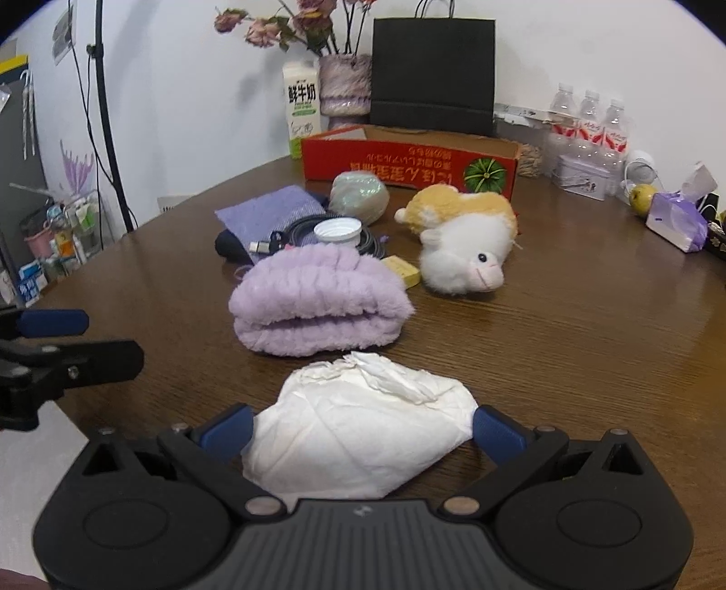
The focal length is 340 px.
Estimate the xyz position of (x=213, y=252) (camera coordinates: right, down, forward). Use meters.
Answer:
(-0.157, -0.079, 0.321)

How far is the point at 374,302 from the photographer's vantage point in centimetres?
17.6

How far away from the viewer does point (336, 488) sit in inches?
5.00

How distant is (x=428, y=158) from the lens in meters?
0.411

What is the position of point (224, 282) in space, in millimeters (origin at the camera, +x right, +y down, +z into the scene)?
(-120, -39, 272)

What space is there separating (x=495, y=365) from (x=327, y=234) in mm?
170

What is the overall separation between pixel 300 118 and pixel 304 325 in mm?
639

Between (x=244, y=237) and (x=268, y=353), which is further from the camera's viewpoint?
(x=244, y=237)

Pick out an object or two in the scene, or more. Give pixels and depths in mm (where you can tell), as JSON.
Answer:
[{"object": "purple tissue pack", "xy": [679, 223]}, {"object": "folded purple fluffy towel", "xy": [318, 304], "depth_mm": 172}, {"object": "yellow-and-white plush toy", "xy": [463, 241], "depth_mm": 224}, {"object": "crumpled white tissue", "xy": [359, 422], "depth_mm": 139}]

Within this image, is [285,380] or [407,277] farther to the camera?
[407,277]

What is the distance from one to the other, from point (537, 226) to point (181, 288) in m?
0.400

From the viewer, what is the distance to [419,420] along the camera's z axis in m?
0.145

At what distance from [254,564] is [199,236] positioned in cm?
39.5

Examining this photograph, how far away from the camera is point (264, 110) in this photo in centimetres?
79.1

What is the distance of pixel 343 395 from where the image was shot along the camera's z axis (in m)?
0.149

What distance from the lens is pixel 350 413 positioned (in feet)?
0.468

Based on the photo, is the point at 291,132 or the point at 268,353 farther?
the point at 291,132

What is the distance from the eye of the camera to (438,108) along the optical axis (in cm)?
55.4
